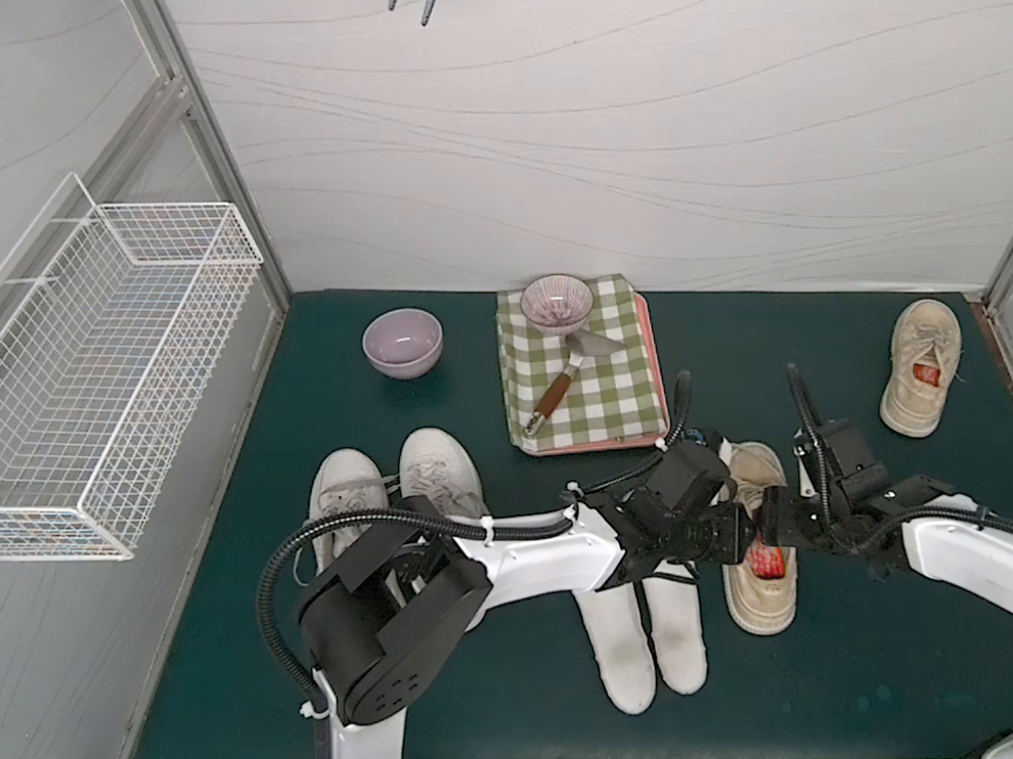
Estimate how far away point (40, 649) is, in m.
0.724
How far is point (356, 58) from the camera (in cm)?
94.7
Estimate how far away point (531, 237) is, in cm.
116.7
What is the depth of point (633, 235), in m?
1.167
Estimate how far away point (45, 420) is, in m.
0.692
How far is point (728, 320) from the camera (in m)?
1.195
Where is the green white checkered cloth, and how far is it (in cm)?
(612, 397), 110.3 cm
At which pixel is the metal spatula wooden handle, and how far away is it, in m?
(581, 343), 1.183 m
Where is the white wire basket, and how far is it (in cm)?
(49, 423), 69.4 cm
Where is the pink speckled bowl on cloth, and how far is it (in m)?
(552, 302), 1.192 m
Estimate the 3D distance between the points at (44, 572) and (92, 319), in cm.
25.4
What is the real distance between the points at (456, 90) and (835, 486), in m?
0.688
